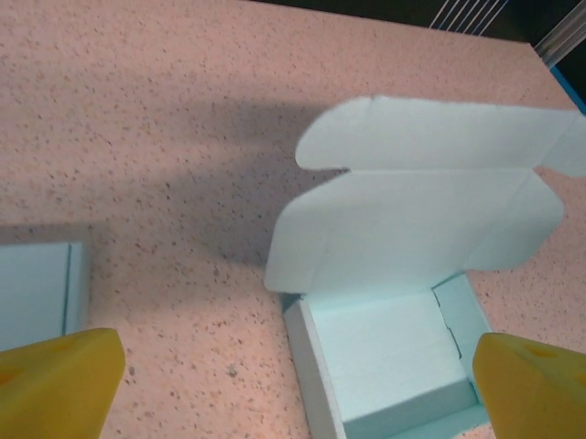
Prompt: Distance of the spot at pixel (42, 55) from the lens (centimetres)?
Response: 31.4 centimetres

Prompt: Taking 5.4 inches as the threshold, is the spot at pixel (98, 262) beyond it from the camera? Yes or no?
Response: yes

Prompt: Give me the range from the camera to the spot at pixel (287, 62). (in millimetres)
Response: 413 millimetres

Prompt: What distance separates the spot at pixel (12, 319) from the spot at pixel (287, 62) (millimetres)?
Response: 357 millimetres

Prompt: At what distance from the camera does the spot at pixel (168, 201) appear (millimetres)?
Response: 287 millimetres

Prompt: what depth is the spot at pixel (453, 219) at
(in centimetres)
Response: 23.6 centimetres

